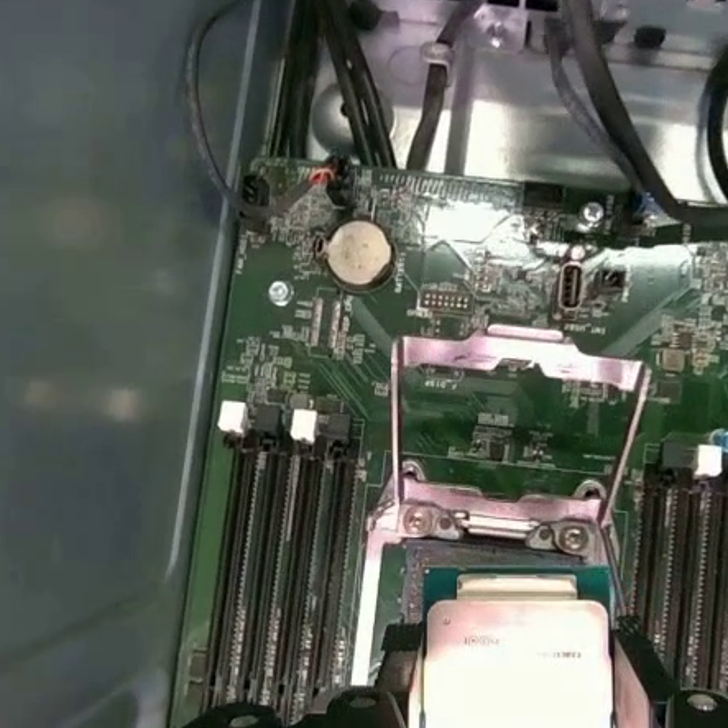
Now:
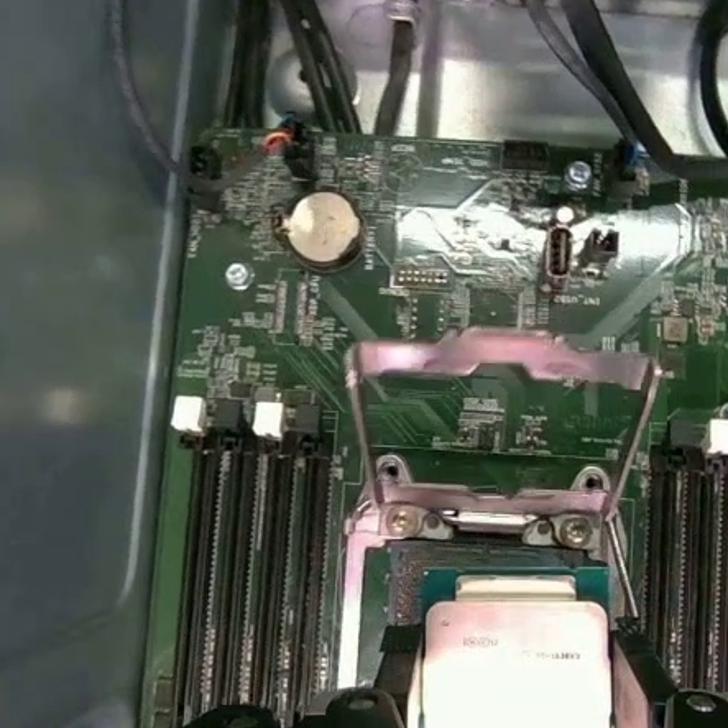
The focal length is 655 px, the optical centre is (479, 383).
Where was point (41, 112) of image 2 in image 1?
[128, 154]
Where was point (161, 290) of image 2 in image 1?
[211, 302]
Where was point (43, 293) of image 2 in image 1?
[120, 309]
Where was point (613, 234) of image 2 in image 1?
[620, 271]
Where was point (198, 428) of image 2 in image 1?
[240, 429]
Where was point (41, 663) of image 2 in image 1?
[101, 630]
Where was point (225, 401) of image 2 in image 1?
[265, 406]
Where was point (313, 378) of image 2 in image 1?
[342, 389]
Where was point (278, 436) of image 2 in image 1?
[311, 440]
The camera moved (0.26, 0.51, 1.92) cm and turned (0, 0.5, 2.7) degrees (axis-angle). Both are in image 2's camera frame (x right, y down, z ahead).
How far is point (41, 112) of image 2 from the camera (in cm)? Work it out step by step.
Match in image 1: (128, 154)
Lens distortion: small
Corrected for the turn = (128, 154) rotated by (0, -0.5, -2.7) degrees = (110, 170)
Shift in x = 110 - 41 = 69 px
Pixels from centre = 110 - 479 = -369 px
Depth = (focal length · move right - pixels from centre · move ahead) / shift = (655 · 0.26 - (-369) · 1.92) / 69 = (170.3 - (-708.48)) / 69 = 878.78 / 69 = 12.7 cm
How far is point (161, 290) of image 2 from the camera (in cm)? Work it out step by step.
Match in image 1: (211, 302)
Lens distortion: small
Corrected for the turn = (211, 302) rotated by (0, -0.5, -2.7) degrees = (201, 315)
Shift in x = 201 - 161 = 40 px
Pixels from centre = 201 - 479 = -278 px
Depth = (focal length · move right - pixels from centre · move ahead) / shift = (655 · 0.26 - (-278) · 1.92) / 40 = (170.3 - (-533.76)) / 40 = 704.06 / 40 = 17.6 cm
